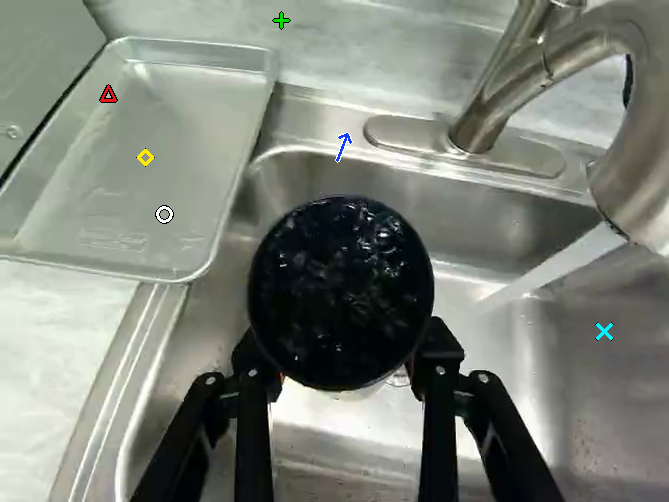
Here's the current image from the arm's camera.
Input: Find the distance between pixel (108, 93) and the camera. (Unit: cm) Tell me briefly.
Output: Pixel (108, 93) sits 31.0 cm from the camera.
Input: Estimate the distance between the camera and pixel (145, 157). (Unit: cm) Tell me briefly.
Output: Pixel (145, 157) lies at roughly 28.5 cm from the camera.
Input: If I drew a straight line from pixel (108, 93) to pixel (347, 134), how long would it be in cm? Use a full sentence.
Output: Measured in 3D, the distance from pixel (108, 93) to pixel (347, 134) is 31.1 cm.
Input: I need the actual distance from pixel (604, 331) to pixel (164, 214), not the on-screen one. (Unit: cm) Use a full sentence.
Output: The direct distance between pixel (604, 331) and pixel (164, 214) works out to 58.1 cm.
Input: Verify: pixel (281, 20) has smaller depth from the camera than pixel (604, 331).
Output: yes
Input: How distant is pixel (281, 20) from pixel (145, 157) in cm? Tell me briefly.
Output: Straight-line distance, pixel (145, 157) to pixel (281, 20): 22.9 cm.
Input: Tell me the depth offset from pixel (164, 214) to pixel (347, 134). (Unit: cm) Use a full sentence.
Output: The depth of pixel (347, 134) minus the depth of pixel (164, 214) comes out to 6.3 cm.
